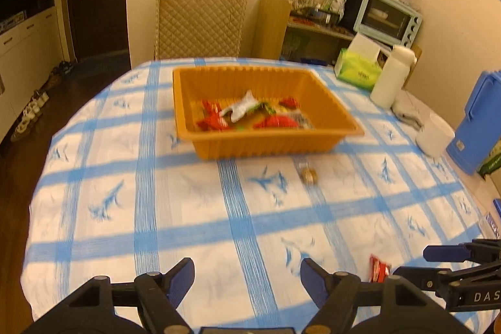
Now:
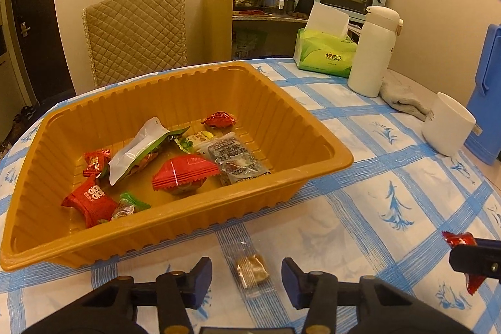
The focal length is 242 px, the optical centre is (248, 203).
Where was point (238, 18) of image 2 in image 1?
[292, 25]
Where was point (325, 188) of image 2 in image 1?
[347, 151]
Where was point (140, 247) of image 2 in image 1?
[250, 155]
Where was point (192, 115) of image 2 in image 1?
[271, 94]
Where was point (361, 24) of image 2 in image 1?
[391, 47]
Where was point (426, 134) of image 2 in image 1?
[418, 140]
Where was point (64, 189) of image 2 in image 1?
[190, 117]
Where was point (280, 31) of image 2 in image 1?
[322, 40]
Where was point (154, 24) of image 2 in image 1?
[218, 13]
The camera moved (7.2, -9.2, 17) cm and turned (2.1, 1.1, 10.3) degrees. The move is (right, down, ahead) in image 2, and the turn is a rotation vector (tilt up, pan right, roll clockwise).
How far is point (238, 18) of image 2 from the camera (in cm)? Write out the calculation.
Match in image 1: (292, 25)
Lens distortion: too large to triangulate
Depth by eye: about 69.0 cm
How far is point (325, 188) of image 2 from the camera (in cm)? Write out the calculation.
Match in image 1: (347, 151)
Lens distortion: too large to triangulate
Depth by eye: about 23.7 cm
